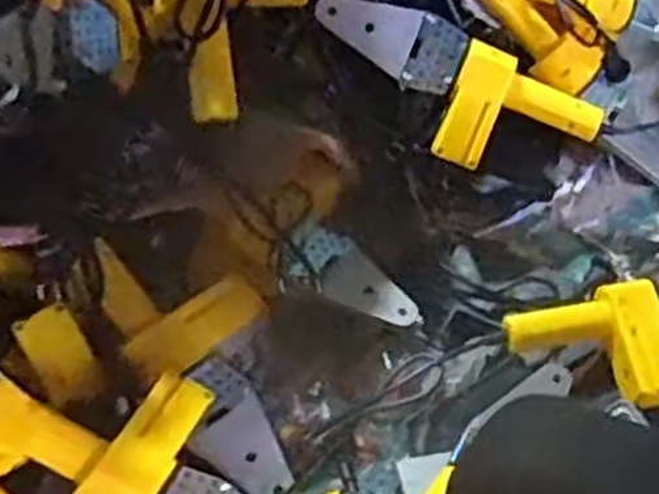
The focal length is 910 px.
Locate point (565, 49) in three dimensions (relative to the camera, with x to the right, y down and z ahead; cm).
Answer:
(22.9, -19.4, 85.8)

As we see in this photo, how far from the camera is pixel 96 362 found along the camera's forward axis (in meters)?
0.828

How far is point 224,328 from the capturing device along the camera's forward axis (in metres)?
0.822

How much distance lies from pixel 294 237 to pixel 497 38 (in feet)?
0.920

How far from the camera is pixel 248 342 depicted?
2.853 ft

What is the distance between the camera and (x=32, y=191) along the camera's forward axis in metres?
0.808

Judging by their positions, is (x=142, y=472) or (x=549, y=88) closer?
(x=142, y=472)

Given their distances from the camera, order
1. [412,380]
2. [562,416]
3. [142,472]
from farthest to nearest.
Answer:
[412,380] → [142,472] → [562,416]

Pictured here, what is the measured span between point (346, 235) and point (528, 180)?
219 millimetres

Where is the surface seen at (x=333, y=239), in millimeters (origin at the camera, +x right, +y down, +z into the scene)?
(8, -8, 859)

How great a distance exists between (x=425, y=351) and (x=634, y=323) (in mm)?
194

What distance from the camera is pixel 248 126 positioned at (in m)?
0.849

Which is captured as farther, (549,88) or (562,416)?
(549,88)

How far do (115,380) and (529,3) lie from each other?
50.0cm

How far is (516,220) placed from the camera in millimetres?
924

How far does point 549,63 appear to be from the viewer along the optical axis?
86.9 cm

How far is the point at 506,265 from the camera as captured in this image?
0.911 m

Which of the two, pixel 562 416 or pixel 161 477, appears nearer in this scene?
pixel 562 416

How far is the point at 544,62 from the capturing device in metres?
0.870

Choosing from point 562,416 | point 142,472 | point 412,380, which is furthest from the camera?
point 412,380

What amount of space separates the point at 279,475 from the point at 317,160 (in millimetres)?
280

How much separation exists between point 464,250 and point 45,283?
0.373m

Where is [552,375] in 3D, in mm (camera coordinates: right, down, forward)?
(199, 115, 797)
